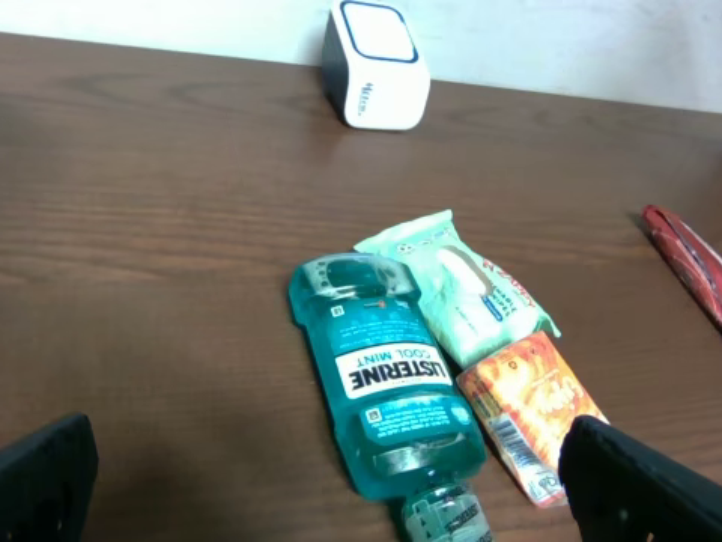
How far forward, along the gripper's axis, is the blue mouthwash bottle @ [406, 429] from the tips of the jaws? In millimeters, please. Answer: 89 mm
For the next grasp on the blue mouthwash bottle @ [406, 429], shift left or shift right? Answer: right
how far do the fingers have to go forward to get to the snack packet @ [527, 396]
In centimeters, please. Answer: 11.6 cm
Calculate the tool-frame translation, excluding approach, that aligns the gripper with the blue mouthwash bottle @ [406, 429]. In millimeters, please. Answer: 36 mm right; 82 mm down
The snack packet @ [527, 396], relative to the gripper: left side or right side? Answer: right
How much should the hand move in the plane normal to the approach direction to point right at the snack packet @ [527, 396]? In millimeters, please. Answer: 99 mm right; 87 mm down
